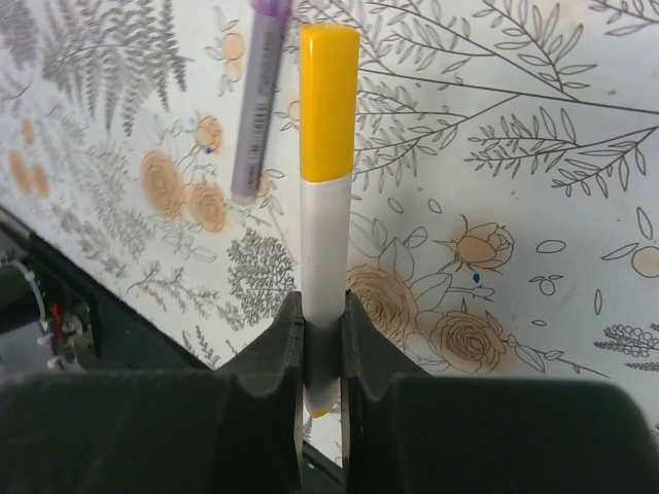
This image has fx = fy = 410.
Prompt: Set the gripper width for the yellow cap at pixel (327,45): how wide is it?
Response: 0.5 inches.

Prompt: how long is the thing, the yellow cap at pixel (327,45)
Response: 1.2 inches.

Prompt: distance the yellow cap at pixel (327,45) and the purple pen at pixel (254,105)
Response: 3.8 inches.

